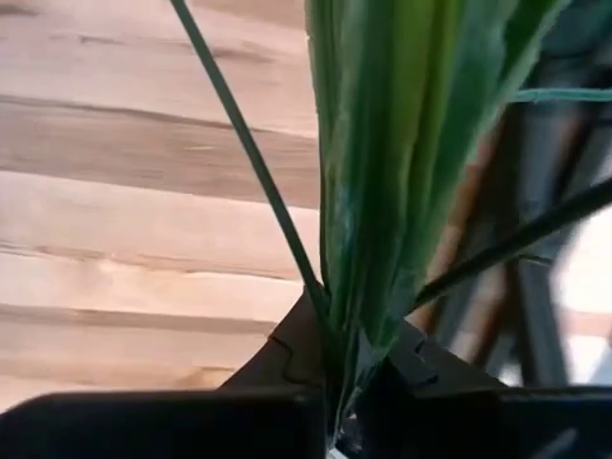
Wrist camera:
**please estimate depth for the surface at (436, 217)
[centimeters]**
~6.4 cm.

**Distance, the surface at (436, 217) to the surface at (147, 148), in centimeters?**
~20.4 cm.

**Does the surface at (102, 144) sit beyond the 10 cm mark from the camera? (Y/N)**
Y.

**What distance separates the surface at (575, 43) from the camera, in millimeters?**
~209 mm.

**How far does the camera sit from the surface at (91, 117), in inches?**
~8.6 in.

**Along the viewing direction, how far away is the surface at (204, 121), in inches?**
~9.0 in.

